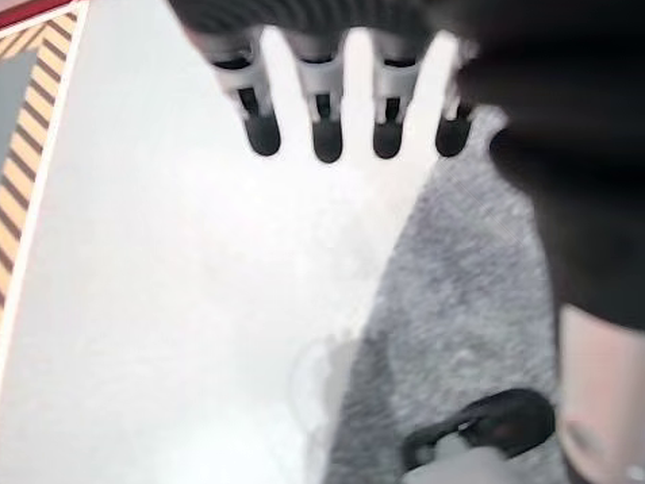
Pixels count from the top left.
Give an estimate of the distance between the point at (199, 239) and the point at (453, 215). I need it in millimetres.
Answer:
about 419 mm
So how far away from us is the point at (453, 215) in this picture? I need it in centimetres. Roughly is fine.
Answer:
about 64 cm
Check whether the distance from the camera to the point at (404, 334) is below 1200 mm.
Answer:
yep
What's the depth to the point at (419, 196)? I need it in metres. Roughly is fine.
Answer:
about 0.66 m
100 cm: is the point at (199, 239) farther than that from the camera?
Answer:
nope
